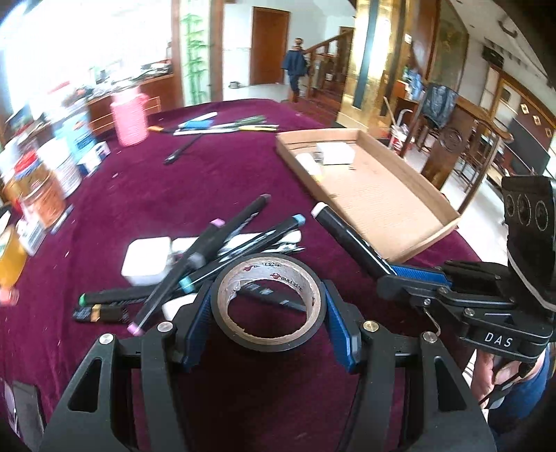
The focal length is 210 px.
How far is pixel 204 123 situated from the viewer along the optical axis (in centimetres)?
46.4

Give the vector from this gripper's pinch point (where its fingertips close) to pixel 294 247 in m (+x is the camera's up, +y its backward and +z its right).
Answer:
(0.014, -0.104, 0.031)

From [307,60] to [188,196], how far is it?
338.7 centimetres

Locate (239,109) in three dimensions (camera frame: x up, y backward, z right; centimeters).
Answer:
(36.5, -58.3, -8.5)

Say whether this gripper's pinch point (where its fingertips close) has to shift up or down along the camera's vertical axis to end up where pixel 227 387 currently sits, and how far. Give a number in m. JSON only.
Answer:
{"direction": "down", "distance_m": 0.096}

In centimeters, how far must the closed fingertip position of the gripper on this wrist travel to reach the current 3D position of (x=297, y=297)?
8.0

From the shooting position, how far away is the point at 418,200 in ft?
1.015

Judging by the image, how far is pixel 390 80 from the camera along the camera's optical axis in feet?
4.730

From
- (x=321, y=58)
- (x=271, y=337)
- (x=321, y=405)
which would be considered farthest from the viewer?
(x=321, y=58)

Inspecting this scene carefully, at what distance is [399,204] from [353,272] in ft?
0.544

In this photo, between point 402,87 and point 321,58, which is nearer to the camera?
point 402,87

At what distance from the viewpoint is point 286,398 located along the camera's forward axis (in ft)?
0.442

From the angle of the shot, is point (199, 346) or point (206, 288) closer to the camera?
point (199, 346)

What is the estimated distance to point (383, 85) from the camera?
4.805 feet

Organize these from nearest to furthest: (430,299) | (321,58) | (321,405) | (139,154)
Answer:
1. (430,299)
2. (321,405)
3. (139,154)
4. (321,58)

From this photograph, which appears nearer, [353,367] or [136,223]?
[353,367]

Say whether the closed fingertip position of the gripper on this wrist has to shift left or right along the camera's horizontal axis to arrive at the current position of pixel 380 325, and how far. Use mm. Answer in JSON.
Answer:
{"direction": "right", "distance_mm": 47}

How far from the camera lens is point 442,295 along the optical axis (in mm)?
92

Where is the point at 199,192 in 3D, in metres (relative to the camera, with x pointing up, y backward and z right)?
(0.054, -0.305, -0.100)

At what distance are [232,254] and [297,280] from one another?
96 millimetres

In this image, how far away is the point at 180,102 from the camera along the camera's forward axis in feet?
3.323

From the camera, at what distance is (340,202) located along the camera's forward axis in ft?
0.975

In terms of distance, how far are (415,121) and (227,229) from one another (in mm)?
908

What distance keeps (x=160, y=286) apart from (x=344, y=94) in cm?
242.2

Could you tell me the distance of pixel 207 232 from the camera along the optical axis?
8.54 inches

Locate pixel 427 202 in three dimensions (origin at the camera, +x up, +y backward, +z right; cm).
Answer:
(4.5, -29.5, 28.1)

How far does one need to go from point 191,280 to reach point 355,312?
0.142m
